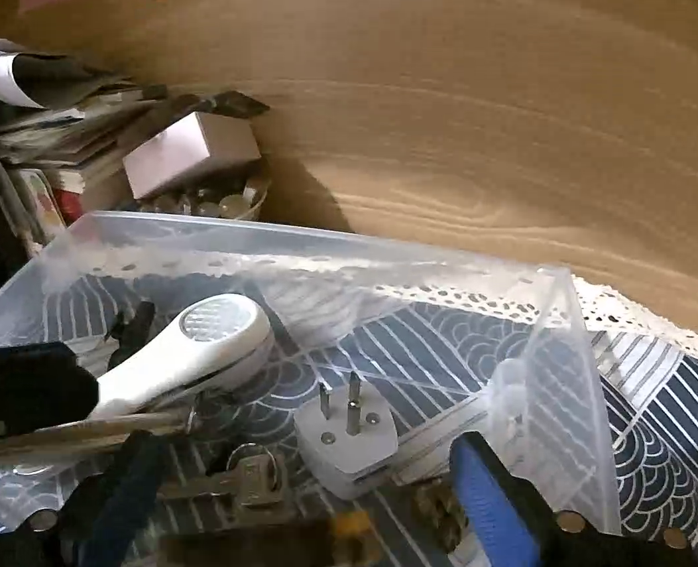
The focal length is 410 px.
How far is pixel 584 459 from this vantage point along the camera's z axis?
0.102 meters

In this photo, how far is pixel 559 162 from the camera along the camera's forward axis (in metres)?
0.241

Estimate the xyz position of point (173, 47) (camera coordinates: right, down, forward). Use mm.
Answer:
(-130, -192, 262)

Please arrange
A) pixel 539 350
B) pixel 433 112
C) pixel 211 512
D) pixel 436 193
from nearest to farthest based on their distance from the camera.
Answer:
1. pixel 211 512
2. pixel 539 350
3. pixel 433 112
4. pixel 436 193

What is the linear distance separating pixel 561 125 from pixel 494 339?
0.147 m

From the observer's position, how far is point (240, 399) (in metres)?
0.191

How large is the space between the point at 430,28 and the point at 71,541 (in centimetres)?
28.7

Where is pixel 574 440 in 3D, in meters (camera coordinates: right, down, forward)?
(0.077, 0.049, 0.115)

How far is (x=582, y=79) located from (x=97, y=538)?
0.305 metres

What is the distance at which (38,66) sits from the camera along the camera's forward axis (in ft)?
0.638

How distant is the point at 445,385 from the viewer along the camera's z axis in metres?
0.204

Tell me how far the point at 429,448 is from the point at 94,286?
23.2 cm

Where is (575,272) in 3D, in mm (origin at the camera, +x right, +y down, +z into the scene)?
(175, -13, 281)

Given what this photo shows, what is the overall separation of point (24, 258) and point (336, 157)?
263mm

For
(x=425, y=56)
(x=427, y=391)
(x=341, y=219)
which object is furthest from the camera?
(x=341, y=219)

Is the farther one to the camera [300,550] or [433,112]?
[433,112]

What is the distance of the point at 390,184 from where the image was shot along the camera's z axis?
292mm

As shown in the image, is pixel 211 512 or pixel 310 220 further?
pixel 310 220

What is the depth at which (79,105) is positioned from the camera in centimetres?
23.0

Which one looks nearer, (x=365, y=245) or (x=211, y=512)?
(x=211, y=512)

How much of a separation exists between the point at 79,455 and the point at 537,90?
0.311 m

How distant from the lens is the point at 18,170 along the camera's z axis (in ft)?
0.714

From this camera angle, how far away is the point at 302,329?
23.2 centimetres
